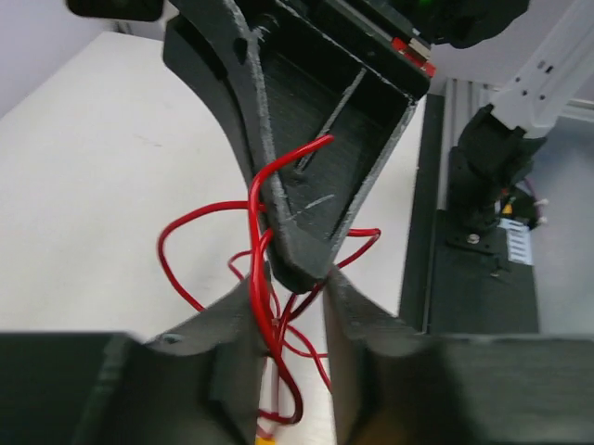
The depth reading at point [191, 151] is 581 millimeters.
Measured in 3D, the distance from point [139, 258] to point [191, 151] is 200 millimeters.
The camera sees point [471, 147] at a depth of 458 millimeters.
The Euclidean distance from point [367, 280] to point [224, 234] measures 200 millimeters.
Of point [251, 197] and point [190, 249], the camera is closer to point [251, 197].
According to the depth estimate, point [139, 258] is 469 millimeters from the camera.
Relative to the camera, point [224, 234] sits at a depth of 495 millimeters.
